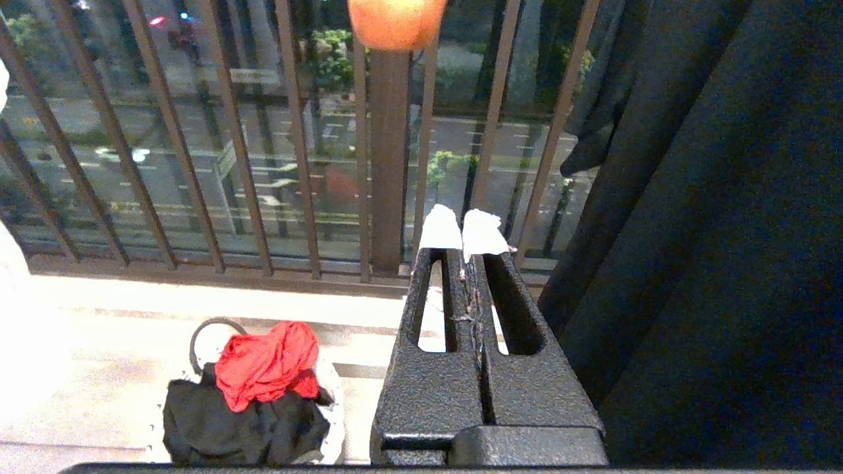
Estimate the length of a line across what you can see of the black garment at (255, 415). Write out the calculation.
Real span ≈ 30.8 cm
Endpoints: (163, 415), (321, 415)
Span in the image = 321 − 163 = 158 px
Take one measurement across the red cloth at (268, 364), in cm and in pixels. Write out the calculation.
Real span ≈ 20.4 cm
Endpoints: (216, 374), (317, 356)
Span in the image = √((317 − 216)² + (374 − 356)²) = 103 px
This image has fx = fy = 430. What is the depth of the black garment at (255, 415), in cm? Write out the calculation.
Distance = focal length × real span ÷ span in the image = 430 × 30.8 ÷ 158 = 83.8 cm
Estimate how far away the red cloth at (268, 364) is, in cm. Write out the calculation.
Distance = focal length × real span ÷ span in the image = 430 × 20.4 ÷ 103 = 85.2 cm
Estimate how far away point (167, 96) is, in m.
0.866
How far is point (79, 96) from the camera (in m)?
0.881
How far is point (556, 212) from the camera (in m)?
1.002
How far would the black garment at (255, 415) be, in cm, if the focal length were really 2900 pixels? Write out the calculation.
Distance = focal length × real span ÷ span in the image = 2900 × 30.8 ÷ 158 = 565.3 cm
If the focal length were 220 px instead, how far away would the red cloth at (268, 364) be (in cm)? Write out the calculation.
Distance = focal length × real span ÷ span in the image = 220 × 20.4 ÷ 103 = 43.6 cm
